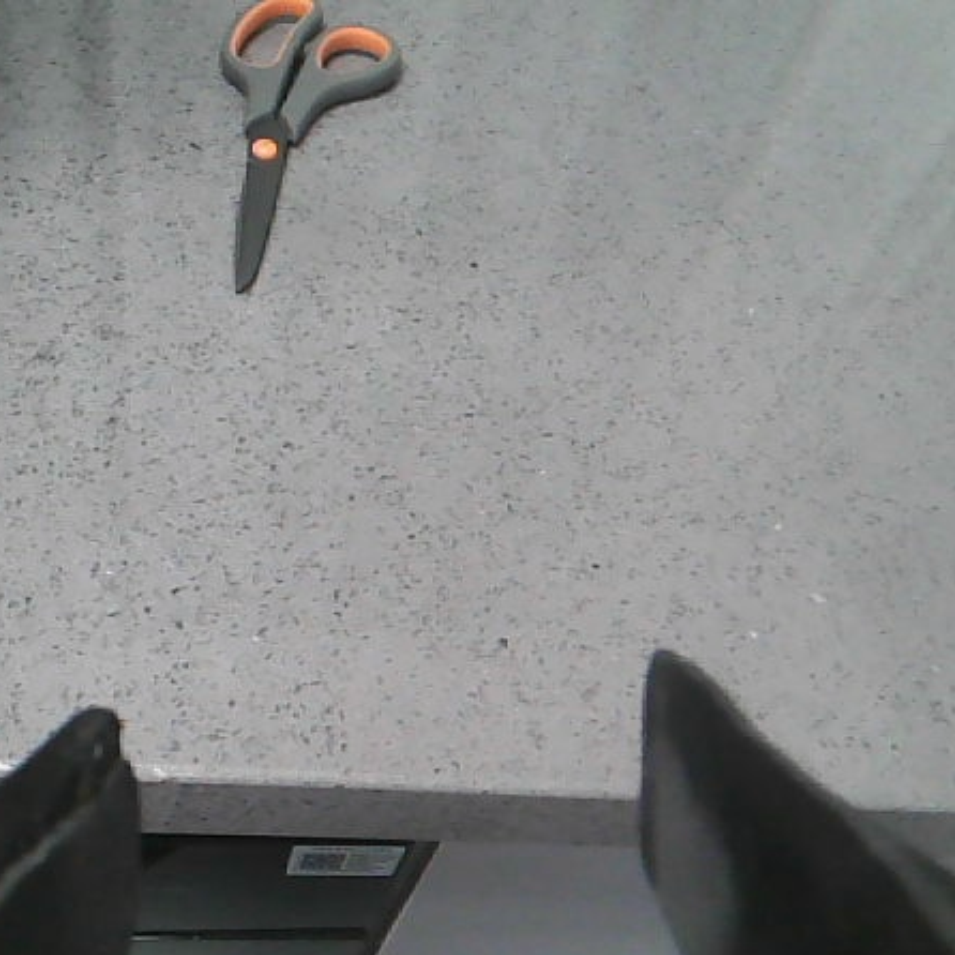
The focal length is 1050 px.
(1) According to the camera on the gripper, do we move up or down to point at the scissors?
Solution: up
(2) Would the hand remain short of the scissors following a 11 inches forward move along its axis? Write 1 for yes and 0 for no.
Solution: 1
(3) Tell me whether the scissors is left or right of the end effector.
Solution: left
